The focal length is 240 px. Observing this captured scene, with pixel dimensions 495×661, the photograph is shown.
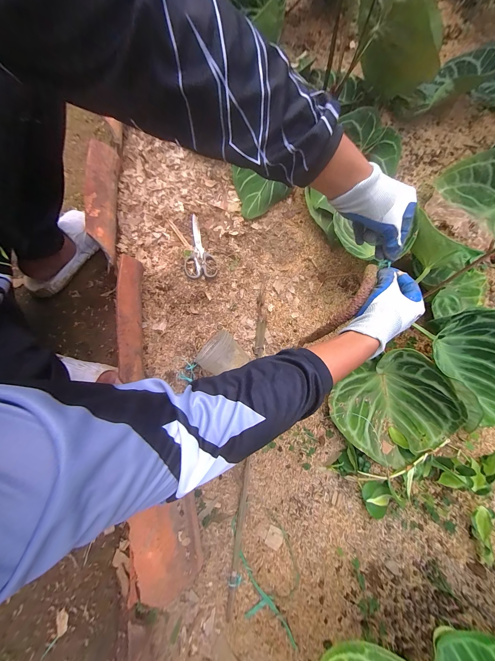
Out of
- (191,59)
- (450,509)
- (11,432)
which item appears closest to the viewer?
(11,432)

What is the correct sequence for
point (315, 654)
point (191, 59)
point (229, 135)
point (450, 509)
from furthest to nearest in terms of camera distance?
point (450, 509)
point (315, 654)
point (229, 135)
point (191, 59)

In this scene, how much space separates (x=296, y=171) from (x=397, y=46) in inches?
19.13

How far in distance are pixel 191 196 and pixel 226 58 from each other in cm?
47.6

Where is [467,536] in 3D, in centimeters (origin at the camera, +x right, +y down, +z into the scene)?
(40.2, 37.3, 42.1)

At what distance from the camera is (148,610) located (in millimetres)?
402

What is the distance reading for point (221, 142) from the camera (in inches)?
9.73

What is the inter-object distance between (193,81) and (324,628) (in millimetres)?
752

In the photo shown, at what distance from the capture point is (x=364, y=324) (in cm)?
31.2

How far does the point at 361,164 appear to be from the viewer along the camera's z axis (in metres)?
0.27

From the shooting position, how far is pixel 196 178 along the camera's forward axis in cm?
64.4

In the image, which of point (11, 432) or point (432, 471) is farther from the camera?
point (432, 471)

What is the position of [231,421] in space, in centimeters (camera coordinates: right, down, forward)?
(-1.5, 8.8, 23.1)

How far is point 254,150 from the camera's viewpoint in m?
0.25

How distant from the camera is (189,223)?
617mm

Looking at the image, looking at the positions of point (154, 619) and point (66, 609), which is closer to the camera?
point (154, 619)

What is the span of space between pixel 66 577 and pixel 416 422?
745mm

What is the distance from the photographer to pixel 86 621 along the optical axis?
0.45 metres

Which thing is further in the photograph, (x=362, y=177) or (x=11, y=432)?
(x=362, y=177)

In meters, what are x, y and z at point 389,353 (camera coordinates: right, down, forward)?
(0.251, 0.040, 0.413)

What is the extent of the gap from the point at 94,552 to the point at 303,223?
839 mm

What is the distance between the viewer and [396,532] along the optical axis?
1.439 ft

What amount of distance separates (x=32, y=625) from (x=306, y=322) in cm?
77.9
